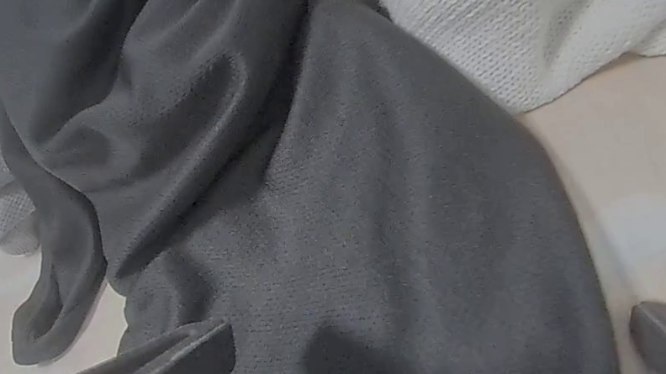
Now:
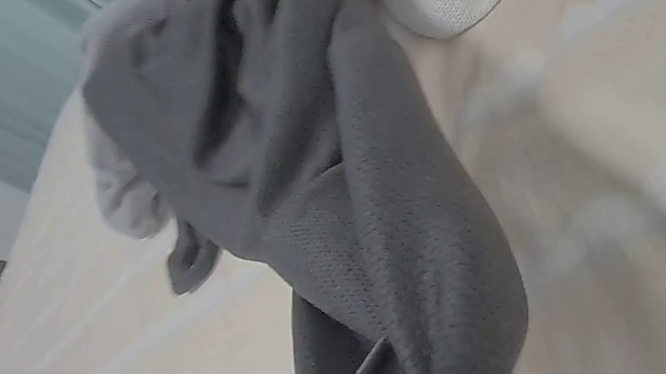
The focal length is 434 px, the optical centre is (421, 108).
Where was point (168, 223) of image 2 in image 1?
[37, 253]
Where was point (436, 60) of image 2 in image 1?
hidden
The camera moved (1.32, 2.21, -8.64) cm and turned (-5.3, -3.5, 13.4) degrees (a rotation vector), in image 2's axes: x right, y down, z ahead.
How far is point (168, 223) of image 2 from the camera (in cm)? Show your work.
In image 1: (37, 253)
Lens distortion: too large to triangulate
Estimated depth ≈ 31.5 cm
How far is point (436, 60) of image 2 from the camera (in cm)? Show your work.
In image 1: hidden, so can't triangulate
Estimated depth ≈ 21.2 cm
